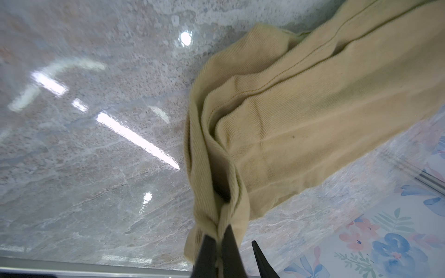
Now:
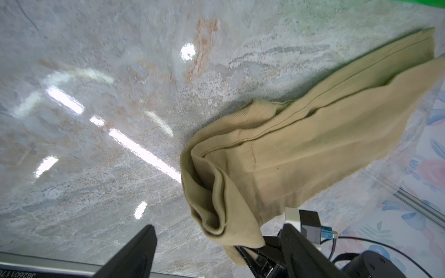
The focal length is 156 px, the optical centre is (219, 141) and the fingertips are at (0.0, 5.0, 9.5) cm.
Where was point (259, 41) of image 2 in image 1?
out of view
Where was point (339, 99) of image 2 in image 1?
[380, 26]
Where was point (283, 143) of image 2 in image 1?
[300, 99]
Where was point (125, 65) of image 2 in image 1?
out of view
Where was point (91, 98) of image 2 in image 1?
out of view
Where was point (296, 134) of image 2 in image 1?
[317, 84]
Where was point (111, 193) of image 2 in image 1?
[47, 168]
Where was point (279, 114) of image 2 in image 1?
[293, 48]
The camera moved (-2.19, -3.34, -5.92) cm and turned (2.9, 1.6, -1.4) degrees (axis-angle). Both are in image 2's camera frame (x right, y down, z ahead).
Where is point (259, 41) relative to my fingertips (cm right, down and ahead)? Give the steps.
Match in image 1: out of view, so can't triangulate
Estimated depth: about 15.8 cm
Right of the camera: about 4.1 cm
Down from the camera: about -9.6 cm
Offset = (right, down, depth) - fingertips = (4.1, -9.6, 15.8) - (0.0, 5.0, 9.5) = (4.1, -14.6, 6.3) cm
Between the fingers? no
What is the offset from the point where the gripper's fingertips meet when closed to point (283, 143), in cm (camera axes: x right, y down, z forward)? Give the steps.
Match in image 1: (300, 99)
Lens distortion: small
Without the rotation = (300, 99) rotated by (-2.9, -1.6, 1.4) degrees = (295, 110)
Parallax in y = 110 - 143 = -33 px
Pixels from centre = 110 - 141 = -31 px
Depth = (focal length * move down - pixels from centre * move ahead) / parallax = (156 * (-3.34) - (-31) * (-5.92)) / (-33) = (-521.04 - 183.52) / (-33) = -704.56 / (-33) = 21.4 cm
Right of the camera = (x - centre x) * depth / focal length = (283 - 219) * 21.4 / 156 = 8.8 cm
Down from the camera = (y - centre y) * depth / focal length = (143 - 141) * 21.4 / 156 = 0.3 cm
Offset = (right, down, depth) - fingertips = (8.8, 0.3, 21.4) - (0.0, 5.0, 9.5) = (8.8, -4.7, 11.9) cm
Between the fingers? no
